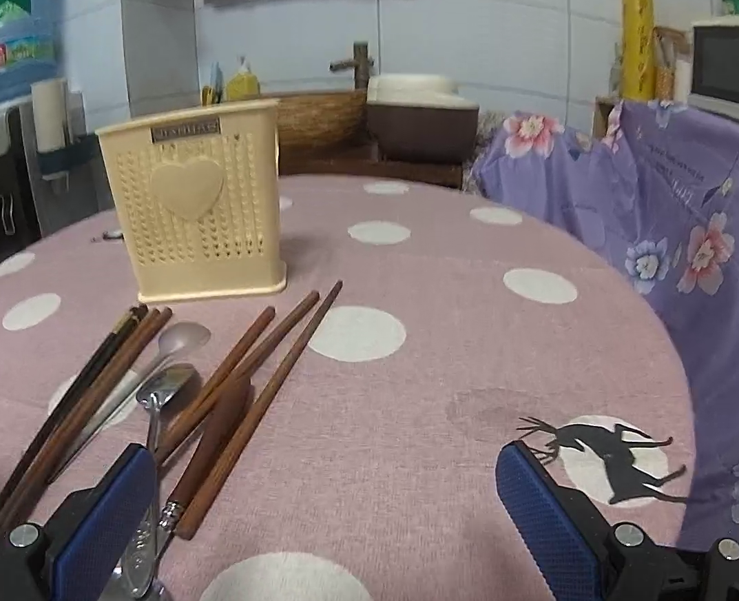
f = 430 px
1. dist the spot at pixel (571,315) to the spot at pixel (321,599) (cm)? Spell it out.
Twenty-nine centimetres.
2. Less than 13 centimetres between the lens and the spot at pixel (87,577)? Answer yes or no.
Yes.
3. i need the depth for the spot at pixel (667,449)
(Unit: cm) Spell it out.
Nineteen centimetres.
